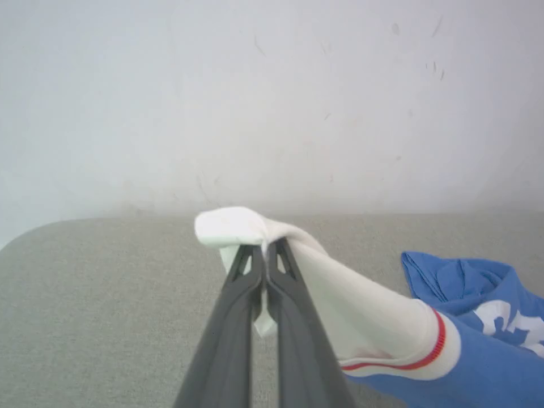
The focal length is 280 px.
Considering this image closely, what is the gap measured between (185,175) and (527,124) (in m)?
0.657

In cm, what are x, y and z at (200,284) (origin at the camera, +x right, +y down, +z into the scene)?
(-8.6, 9.6, 33.4)

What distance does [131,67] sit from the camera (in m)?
0.406

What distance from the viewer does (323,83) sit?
438mm

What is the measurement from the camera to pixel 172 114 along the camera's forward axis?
17.96 inches

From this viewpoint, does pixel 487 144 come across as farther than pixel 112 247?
Yes

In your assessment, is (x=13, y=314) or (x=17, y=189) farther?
(x=17, y=189)

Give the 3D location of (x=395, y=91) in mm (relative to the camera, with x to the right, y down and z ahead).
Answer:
(205, -186, 452)

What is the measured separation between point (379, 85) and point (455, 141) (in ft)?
0.669

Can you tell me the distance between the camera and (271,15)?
1.234ft

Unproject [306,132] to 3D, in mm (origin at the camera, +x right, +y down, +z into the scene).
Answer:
(61, -126, 490)

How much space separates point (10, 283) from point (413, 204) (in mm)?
700

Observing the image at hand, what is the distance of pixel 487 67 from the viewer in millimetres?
434

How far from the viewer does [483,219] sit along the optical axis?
0.473 meters

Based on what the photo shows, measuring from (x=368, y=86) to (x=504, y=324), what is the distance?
0.365 meters

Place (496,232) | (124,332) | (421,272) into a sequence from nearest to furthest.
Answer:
(124,332) → (421,272) → (496,232)

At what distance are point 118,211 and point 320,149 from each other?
425mm

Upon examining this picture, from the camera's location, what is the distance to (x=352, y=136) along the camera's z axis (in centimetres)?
49.9

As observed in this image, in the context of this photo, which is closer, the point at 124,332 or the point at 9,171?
the point at 124,332

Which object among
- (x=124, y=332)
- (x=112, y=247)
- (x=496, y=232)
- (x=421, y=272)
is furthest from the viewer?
(x=496, y=232)

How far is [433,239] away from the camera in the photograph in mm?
415

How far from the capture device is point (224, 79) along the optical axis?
0.425 meters

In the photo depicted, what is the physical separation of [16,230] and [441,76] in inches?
34.62
